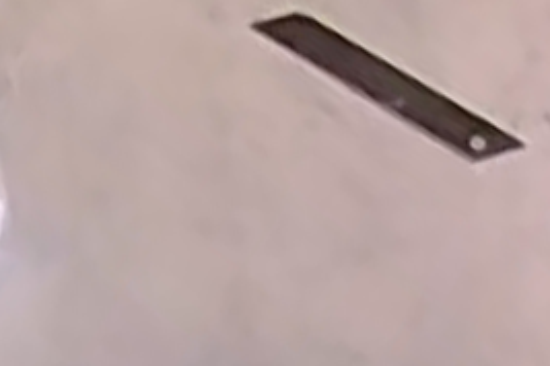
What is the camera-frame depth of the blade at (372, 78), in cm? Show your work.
Edge pixels: (266, 17), (502, 156)
True size across the view ~ 9.3 cm
Size in pixels = sqrt((502 - 266)**2 + (156 - 17)**2) = 274 px
Focal length ~ 1650 px
Distance = focal length * true size / size in pixels = 1650 * 9.3 / 274 = 56.0 cm
